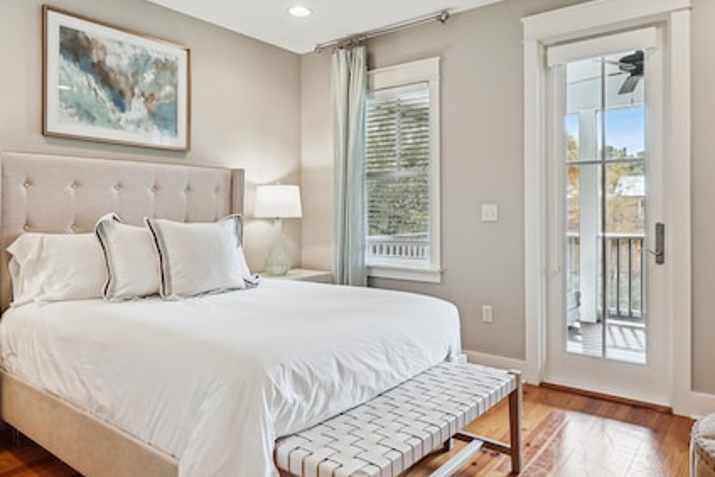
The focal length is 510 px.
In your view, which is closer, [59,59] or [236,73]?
[59,59]

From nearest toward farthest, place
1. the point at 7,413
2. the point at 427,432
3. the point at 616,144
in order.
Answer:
the point at 427,432 → the point at 7,413 → the point at 616,144

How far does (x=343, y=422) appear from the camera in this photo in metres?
1.84

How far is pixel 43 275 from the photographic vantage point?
2.73 m

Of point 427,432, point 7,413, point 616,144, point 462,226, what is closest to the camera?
point 427,432

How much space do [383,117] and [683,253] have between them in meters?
2.35

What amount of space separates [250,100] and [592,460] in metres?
3.44

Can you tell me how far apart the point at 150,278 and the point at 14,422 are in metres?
0.88

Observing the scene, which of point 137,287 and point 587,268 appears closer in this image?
point 137,287

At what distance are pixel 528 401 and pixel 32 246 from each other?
297 centimetres

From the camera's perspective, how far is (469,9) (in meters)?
3.56

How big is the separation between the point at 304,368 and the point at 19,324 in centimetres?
166

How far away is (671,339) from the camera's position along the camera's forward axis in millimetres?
2936

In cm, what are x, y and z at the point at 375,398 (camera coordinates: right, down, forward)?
(7, 62, 205)

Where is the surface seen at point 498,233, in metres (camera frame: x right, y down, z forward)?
(0.98, -0.04, 3.54)

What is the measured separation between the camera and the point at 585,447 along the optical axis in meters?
2.60

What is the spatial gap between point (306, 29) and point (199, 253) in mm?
2128

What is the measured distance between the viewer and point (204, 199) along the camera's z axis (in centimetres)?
377

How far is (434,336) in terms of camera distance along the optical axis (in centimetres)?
242

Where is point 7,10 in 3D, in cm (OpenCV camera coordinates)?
(-196, -128, 286)

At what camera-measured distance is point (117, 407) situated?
197 centimetres

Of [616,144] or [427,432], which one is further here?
[616,144]

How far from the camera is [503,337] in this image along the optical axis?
3.58 meters
